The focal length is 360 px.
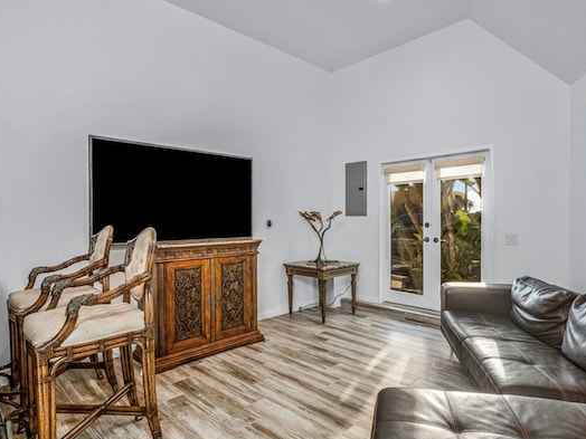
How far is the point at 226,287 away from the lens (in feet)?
11.2

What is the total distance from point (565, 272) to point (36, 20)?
493cm

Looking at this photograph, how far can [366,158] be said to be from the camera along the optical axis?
4757mm

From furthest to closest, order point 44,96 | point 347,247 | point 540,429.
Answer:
point 347,247
point 44,96
point 540,429

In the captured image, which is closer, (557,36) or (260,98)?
(557,36)

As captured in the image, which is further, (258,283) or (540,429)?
(258,283)

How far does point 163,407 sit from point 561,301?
8.75 ft

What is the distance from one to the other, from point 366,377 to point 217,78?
10.9 feet

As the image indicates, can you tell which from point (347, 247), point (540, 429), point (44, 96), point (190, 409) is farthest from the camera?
point (347, 247)

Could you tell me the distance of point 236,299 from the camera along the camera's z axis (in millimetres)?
3489

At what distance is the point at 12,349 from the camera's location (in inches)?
94.1

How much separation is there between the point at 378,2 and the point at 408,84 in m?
1.09

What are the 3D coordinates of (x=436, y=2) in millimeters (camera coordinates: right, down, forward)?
(1438, -2161, 3526)

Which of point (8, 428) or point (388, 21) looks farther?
point (388, 21)

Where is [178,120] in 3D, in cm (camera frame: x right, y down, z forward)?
(-113, -99, 370)

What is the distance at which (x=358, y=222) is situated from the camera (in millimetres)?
4843

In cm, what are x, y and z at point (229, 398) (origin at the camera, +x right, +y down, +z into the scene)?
(-42, 121, 248)

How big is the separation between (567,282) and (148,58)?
4.41 meters

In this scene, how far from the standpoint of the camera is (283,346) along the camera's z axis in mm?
3426

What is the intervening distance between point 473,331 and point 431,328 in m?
1.49

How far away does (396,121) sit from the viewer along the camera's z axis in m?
4.45

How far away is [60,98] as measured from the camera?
303 cm

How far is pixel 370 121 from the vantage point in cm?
471
